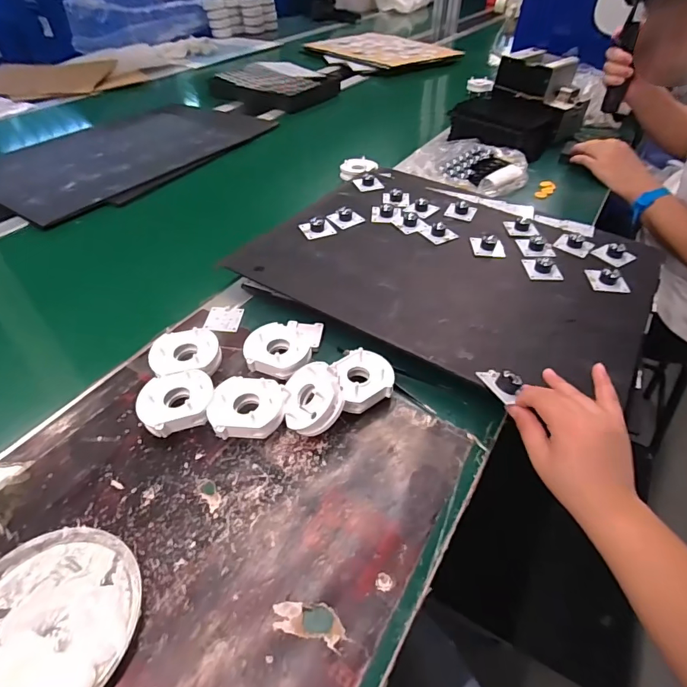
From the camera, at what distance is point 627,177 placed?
84.9 centimetres

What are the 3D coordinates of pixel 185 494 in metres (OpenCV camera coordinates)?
(-0.140, 0.134, 0.385)

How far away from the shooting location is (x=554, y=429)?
1.151 ft

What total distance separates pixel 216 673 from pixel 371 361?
0.290 m

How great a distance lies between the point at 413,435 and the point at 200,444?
209mm

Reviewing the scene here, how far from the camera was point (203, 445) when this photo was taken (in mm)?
420

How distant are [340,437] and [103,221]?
0.615m

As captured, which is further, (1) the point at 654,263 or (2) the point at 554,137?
(2) the point at 554,137

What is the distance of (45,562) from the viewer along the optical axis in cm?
34.3

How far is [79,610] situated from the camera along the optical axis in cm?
31.6

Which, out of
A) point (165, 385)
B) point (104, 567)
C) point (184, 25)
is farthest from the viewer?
point (184, 25)

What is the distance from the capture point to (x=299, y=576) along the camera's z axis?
338 millimetres

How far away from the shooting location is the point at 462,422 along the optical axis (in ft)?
1.457

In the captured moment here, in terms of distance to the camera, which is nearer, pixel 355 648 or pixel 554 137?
pixel 355 648

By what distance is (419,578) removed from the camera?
335mm

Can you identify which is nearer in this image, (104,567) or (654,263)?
(104,567)

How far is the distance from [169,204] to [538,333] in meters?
0.674

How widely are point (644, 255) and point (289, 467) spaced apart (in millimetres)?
551

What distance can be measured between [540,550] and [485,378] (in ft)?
1.602

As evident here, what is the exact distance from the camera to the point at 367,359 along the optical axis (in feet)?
1.537

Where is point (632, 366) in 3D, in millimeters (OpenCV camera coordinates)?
(299, 24, 449)

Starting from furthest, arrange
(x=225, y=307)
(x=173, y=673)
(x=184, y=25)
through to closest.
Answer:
(x=184, y=25) → (x=225, y=307) → (x=173, y=673)

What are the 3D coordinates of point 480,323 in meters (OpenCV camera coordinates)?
(0.156, -0.023, 0.494)
